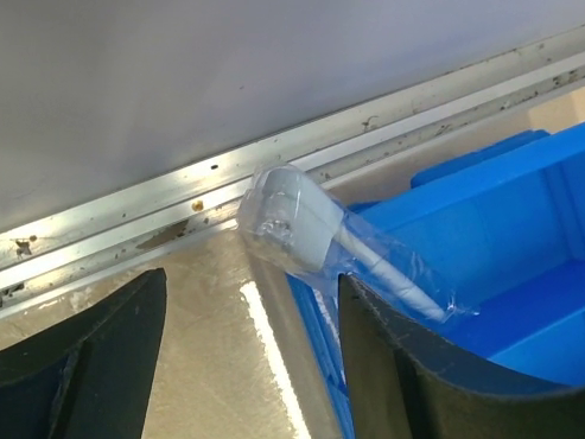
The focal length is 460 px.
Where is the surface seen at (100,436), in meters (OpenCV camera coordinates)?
(-0.038, 0.043, 0.091)

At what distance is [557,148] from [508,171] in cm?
2.8

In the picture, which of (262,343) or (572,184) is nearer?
(262,343)

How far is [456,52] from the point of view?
267 mm

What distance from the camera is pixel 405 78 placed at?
28.9 cm

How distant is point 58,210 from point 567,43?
36.7 centimetres

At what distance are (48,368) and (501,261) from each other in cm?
27.7

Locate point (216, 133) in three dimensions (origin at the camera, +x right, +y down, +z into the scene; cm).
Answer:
(-3.9, -4.5, 23.8)

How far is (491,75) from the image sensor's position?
0.332 meters

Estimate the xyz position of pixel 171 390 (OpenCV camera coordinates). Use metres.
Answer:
(-0.064, 0.090, 0.243)

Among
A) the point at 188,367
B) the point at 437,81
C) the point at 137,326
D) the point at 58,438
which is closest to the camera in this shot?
the point at 58,438

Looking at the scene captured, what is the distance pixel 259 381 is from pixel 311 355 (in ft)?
0.107

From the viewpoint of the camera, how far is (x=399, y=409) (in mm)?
80

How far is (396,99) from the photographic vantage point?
314 mm

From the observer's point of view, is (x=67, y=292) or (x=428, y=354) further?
(x=67, y=292)

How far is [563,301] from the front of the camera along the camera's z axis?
0.254 metres

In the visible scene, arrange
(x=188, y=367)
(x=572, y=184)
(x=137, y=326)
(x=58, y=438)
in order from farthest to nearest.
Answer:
(x=572, y=184)
(x=188, y=367)
(x=137, y=326)
(x=58, y=438)

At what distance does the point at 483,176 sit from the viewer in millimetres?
197

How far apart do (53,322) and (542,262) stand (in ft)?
0.953

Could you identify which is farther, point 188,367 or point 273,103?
point 188,367

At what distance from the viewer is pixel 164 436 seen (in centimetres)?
24.1

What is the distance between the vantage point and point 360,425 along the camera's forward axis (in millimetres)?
113

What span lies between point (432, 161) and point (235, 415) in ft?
0.633
